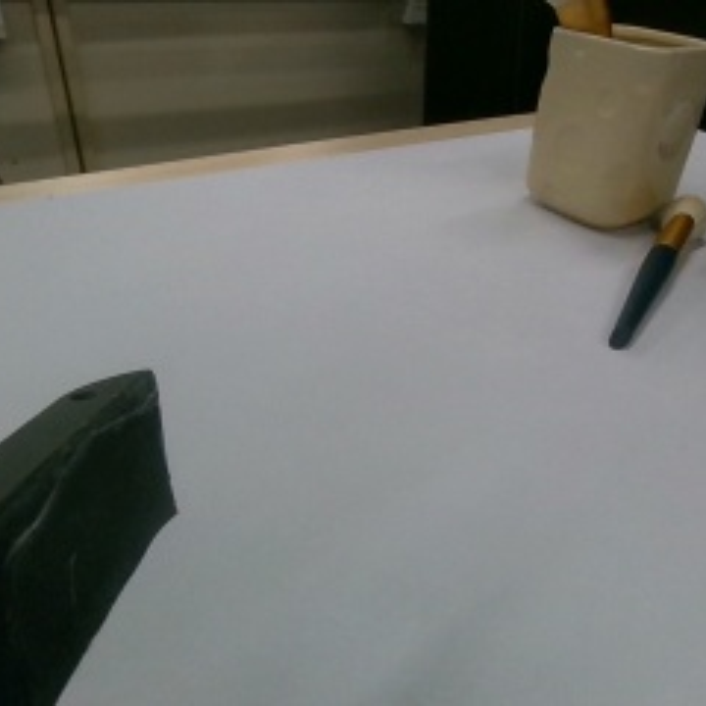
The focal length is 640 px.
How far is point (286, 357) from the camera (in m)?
0.269
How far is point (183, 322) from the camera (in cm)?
28.5
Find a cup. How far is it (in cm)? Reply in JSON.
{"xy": [625, 86], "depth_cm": 35.7}
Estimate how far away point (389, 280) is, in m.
0.331
